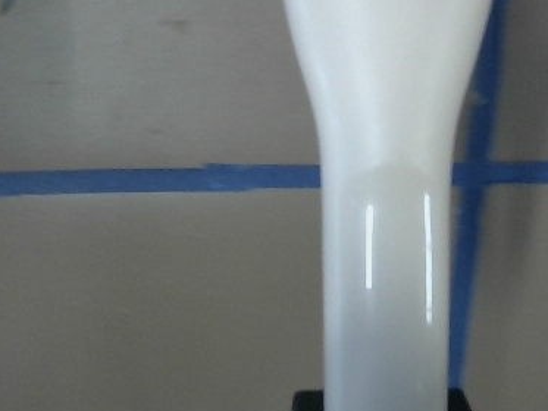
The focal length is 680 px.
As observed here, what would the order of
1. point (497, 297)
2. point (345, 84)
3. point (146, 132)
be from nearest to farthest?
point (345, 84) < point (146, 132) < point (497, 297)

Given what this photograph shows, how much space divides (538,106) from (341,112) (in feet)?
0.470

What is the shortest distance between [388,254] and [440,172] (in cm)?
1.8

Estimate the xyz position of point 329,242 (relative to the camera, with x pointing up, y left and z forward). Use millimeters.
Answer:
(-7, -11, 131)

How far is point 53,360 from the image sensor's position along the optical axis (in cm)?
29.7

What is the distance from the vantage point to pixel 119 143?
0.251m

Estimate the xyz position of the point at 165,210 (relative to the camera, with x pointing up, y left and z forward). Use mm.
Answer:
(-2, 41, 262)

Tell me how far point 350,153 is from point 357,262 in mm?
20

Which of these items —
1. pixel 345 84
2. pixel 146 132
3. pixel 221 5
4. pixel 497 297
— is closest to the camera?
pixel 345 84

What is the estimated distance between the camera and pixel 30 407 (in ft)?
1.015

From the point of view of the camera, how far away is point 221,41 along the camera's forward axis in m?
0.232

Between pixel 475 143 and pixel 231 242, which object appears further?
pixel 231 242

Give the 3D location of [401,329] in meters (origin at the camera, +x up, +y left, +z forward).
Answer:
(-0.022, -0.023, 0.121)

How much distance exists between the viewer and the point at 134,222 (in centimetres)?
26.5

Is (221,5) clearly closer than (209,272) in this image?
Yes

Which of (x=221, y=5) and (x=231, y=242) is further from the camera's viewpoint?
(x=231, y=242)

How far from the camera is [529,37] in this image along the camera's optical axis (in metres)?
0.226

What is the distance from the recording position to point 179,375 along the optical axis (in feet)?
0.979

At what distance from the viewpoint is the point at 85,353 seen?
29.5 centimetres

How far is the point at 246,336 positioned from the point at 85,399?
0.079 m

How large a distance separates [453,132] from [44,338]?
22.1 centimetres

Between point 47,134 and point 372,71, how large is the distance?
0.166 m

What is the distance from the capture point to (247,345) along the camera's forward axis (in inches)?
11.41
